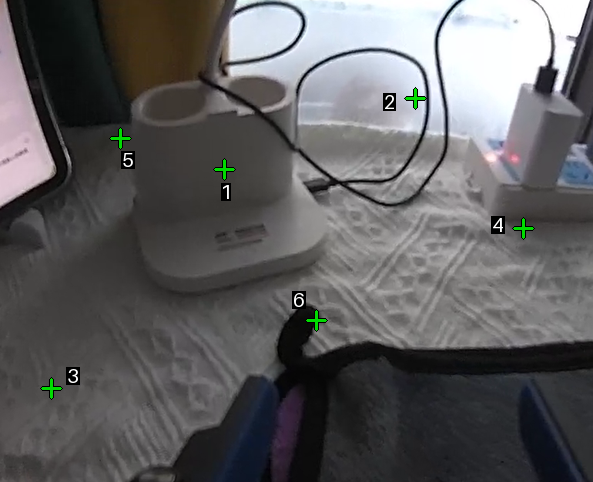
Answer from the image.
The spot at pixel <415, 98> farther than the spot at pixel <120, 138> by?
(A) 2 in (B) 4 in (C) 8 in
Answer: (B)
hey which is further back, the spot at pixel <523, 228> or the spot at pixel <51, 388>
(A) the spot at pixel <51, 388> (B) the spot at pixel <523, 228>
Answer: (B)
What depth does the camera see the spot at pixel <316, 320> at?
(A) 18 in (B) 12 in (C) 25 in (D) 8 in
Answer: (D)
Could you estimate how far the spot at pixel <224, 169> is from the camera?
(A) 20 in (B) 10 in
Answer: (B)
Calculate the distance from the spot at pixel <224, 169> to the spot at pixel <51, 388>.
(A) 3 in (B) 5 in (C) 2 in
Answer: (B)
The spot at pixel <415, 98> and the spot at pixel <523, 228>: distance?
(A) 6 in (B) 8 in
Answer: (B)
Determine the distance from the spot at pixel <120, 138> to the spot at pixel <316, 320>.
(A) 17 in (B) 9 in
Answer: (B)
